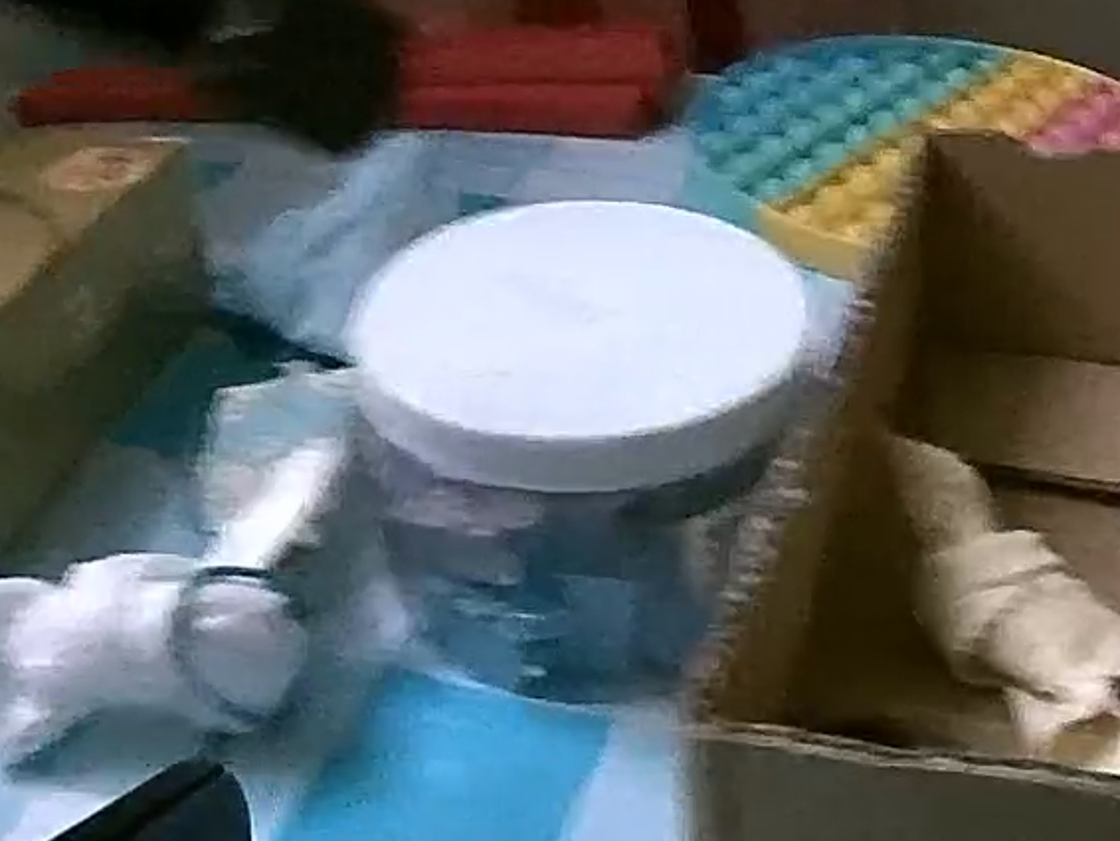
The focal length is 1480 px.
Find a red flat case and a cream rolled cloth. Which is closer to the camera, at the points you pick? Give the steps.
Red flat case: pixel (481, 62), depth: about 55.1 cm
Cream rolled cloth: pixel (1027, 612), depth: about 30.2 cm
Compare the depths: 30.2 < 55.1
Answer: cream rolled cloth
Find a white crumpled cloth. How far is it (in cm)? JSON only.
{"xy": [86, 652], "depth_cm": 27.2}
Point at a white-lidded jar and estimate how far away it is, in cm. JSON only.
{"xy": [570, 454], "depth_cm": 27.3}
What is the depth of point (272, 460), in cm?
33.7
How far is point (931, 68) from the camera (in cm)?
57.9
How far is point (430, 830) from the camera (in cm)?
27.9
